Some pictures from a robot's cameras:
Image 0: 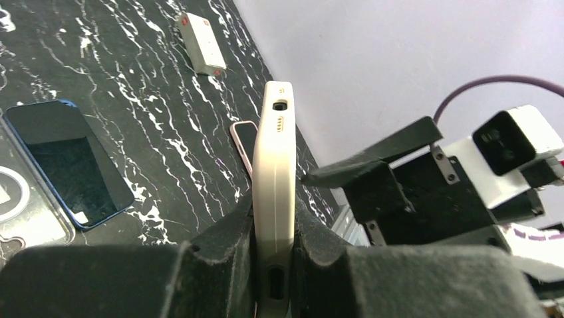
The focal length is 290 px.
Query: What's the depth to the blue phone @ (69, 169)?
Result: 12.1 inches, roughly.
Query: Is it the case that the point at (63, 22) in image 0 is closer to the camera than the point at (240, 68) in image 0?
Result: Yes.
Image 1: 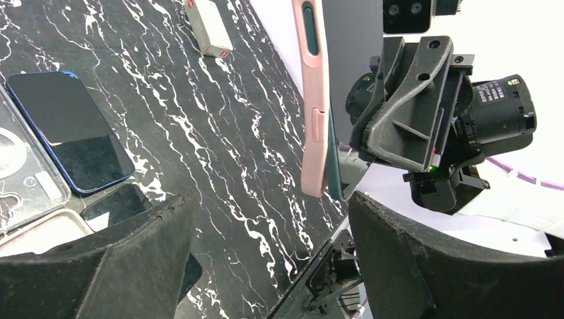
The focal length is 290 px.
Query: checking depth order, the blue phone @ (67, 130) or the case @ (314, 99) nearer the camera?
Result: The case, by the look of it.
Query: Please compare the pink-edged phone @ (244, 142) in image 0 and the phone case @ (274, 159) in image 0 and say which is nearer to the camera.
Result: The phone case sits closer.
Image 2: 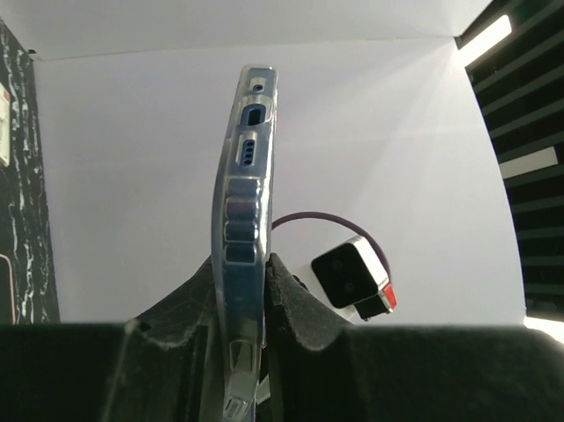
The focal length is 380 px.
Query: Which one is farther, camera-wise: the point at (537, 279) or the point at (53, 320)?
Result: The point at (537, 279) lies farther out.
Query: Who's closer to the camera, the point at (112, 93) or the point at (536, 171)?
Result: Closer: the point at (112, 93)
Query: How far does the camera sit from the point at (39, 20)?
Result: Depth: 24.8 inches.
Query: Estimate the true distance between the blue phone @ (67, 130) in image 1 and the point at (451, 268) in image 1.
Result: 14.6 inches
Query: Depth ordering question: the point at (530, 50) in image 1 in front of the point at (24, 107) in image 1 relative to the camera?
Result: No.
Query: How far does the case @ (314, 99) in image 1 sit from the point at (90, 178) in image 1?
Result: My estimate is 11.4 inches.
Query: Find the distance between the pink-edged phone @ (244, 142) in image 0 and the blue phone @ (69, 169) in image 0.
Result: Just about 11.9 inches.
